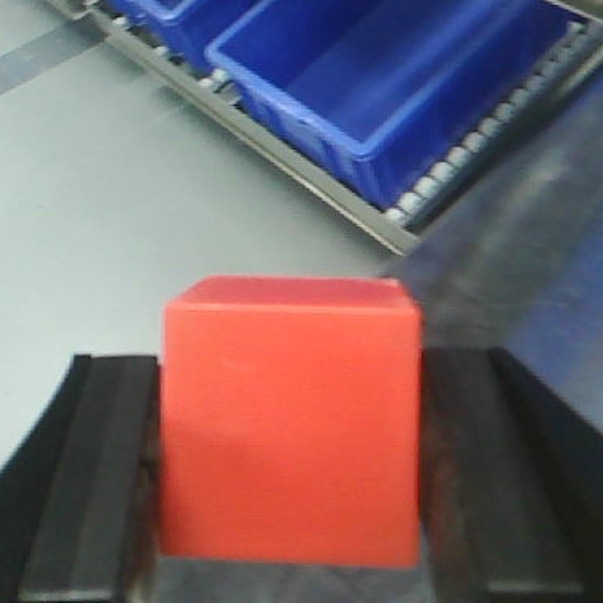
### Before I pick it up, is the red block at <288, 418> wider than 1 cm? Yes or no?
Yes

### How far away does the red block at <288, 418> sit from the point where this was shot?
106 mm

